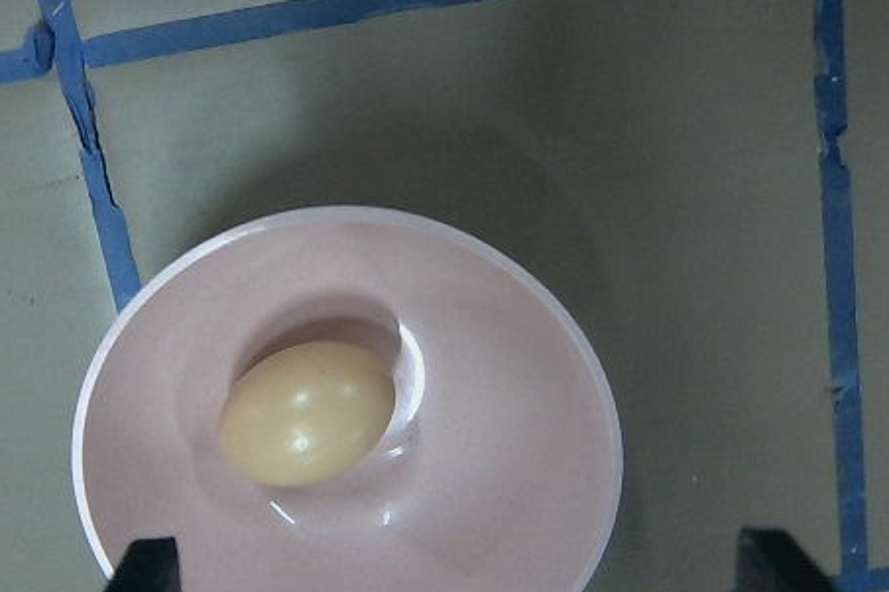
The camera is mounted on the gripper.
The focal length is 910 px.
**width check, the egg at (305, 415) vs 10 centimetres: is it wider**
No.

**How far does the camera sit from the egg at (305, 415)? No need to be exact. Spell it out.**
Twenty-eight centimetres.

